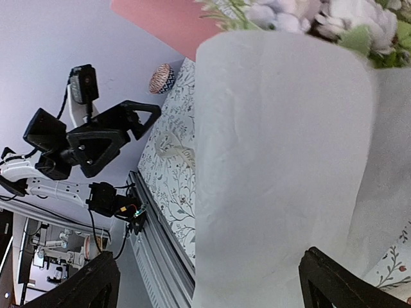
From the viewpoint of this photo, point (312, 24) is 4.5 inches away.
Point (55, 265) appears at a camera distance of 130.2 inches.
The distance from the camera to point (72, 59) is 24.0 inches.
